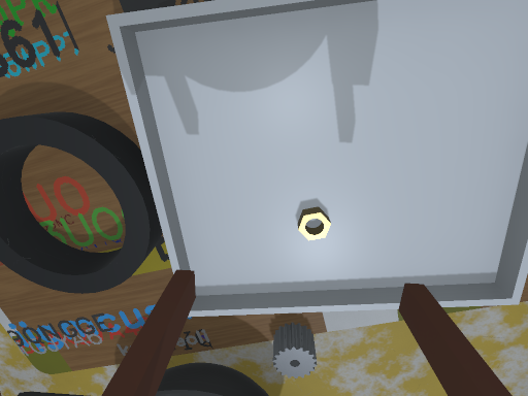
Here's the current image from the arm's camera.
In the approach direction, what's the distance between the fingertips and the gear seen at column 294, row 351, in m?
0.06 metres

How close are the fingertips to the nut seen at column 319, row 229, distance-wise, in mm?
71 millimetres

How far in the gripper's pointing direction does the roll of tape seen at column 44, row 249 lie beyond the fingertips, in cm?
7 centimetres

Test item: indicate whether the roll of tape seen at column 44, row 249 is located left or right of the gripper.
Left

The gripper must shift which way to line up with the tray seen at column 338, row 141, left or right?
Right

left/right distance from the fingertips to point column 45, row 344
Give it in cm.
19 centimetres to the left

